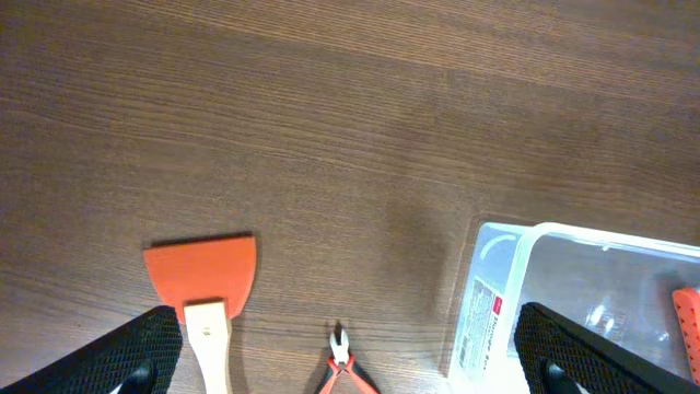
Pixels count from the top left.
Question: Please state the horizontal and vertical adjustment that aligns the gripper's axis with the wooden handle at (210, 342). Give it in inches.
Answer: left by 4.8 in / down by 7.0 in

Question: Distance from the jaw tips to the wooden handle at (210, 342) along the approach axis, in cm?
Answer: about 15.2 cm

